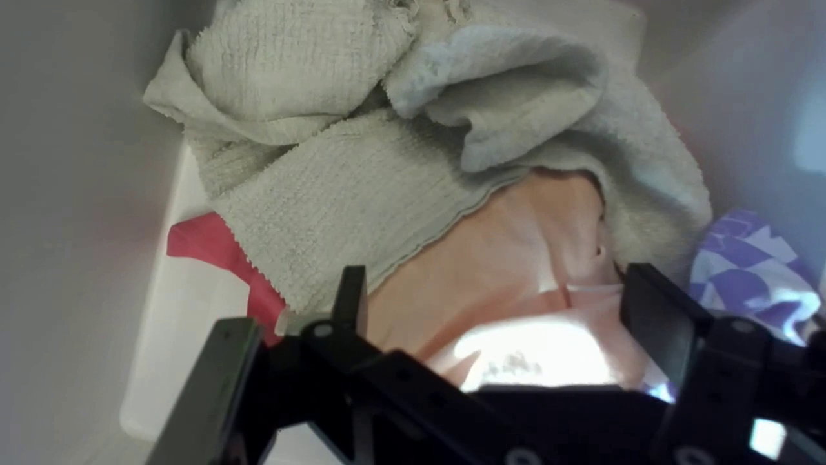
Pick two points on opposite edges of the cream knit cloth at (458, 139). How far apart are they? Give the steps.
Physical size ≈ 24.2 cm
Opposite edges: (198, 163), (667, 120)
Size in pixels = √((667 - 198)² + (163 - 120)²) = 471 px
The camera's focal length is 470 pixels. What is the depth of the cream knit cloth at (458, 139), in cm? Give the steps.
Distance from the camera = focal length · physical size / size in pixels = 470 · 24.2 / 471 = 24.1 cm
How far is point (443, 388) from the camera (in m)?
0.087
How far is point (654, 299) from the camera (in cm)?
14.1
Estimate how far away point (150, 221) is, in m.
0.279
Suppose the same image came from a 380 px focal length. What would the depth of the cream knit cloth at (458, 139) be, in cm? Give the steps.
Distance from the camera = focal length · physical size / size in pixels = 380 · 24.2 / 471 = 19.5 cm
